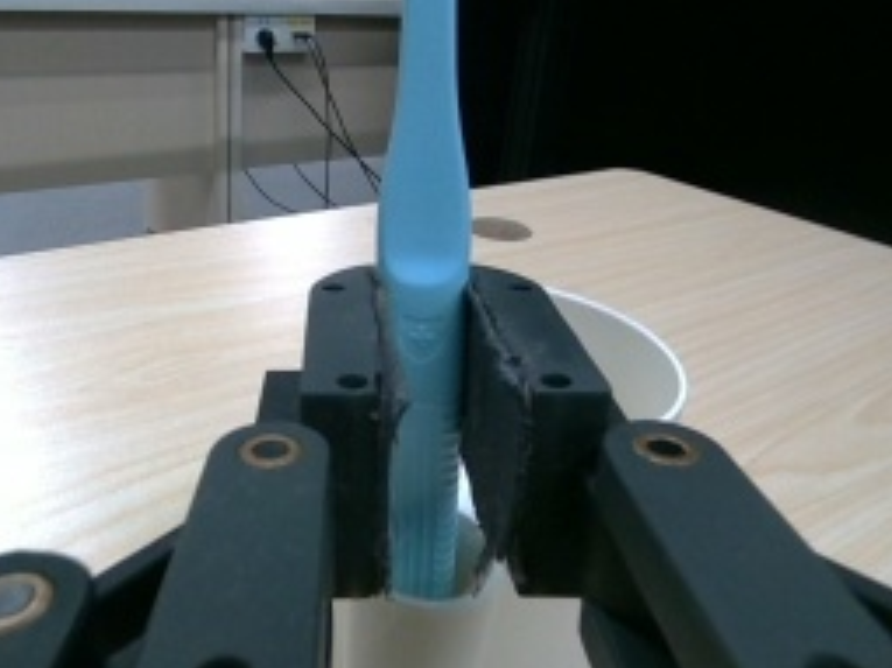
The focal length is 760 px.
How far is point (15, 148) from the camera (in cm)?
131.5
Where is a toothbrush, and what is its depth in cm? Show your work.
Pixel: (425, 187)
Opposite edges: (379, 227), (466, 227)
Apparent span = 466 − 379 = 87 px
True span ≈ 1.0 cm
Depth = focal length × true span / apparent span = 760 × 1.0 / 87 = 8.7 cm
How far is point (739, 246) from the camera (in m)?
0.527
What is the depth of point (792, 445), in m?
0.311
